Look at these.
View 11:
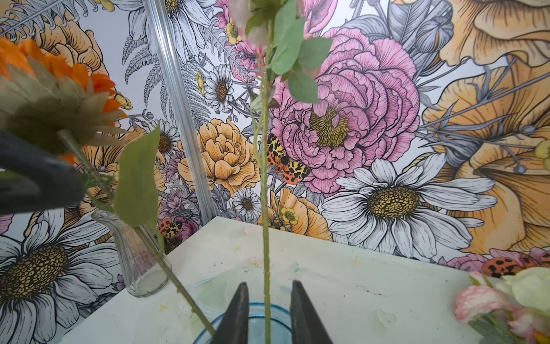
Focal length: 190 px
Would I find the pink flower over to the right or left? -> Right.
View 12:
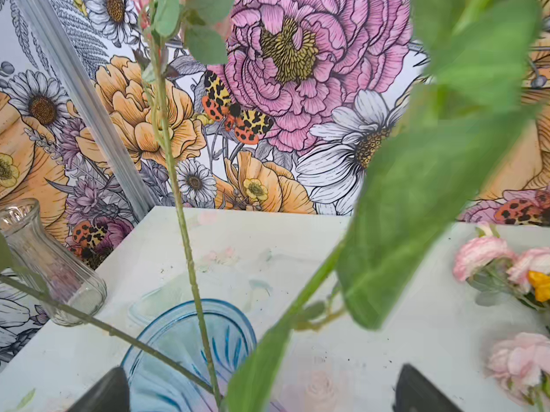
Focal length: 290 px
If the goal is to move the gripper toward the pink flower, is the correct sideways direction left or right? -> Right.
